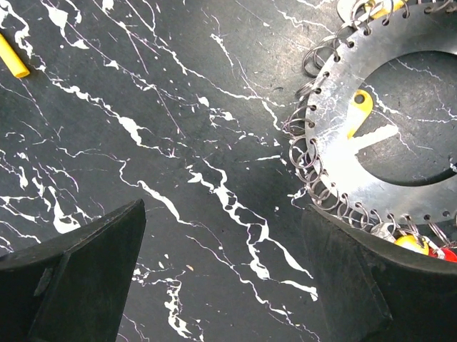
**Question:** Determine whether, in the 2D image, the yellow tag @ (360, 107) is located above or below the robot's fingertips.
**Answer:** Above

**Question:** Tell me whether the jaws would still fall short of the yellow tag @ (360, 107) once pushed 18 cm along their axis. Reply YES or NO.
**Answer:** NO

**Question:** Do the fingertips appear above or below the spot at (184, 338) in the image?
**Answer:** Above

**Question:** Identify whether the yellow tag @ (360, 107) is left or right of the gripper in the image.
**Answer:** Right

